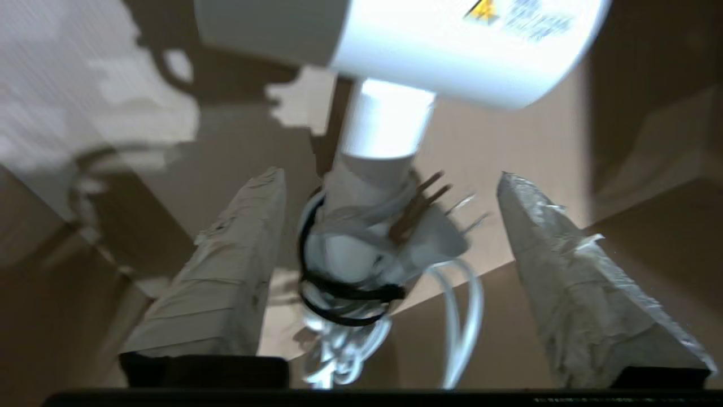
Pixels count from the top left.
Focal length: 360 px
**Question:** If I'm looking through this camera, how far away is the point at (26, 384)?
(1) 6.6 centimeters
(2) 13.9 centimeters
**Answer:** (2)

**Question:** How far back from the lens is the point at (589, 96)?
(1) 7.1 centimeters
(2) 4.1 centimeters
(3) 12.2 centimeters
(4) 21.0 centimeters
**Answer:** (4)

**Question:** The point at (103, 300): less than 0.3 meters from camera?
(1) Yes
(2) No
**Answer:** (1)

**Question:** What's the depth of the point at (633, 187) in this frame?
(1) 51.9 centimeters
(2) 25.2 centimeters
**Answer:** (2)

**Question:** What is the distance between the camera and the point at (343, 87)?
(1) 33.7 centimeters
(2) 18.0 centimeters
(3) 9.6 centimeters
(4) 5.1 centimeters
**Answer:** (2)

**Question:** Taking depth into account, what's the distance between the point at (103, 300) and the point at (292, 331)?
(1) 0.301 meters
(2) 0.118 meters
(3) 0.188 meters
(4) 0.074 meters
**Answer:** (2)

